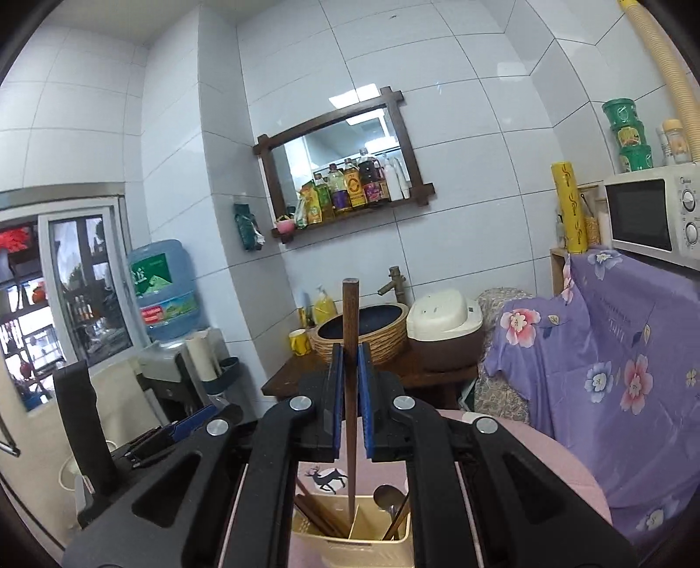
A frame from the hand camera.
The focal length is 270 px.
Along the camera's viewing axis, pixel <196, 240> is 97cm out.
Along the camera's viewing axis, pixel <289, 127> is 117cm out.
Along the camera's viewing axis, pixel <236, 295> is 97cm out.
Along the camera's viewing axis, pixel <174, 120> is 89cm out.
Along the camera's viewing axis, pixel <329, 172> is 111cm out.
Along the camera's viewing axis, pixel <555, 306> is 68cm out.
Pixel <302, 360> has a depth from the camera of 114cm.
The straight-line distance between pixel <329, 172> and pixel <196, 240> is 64cm.
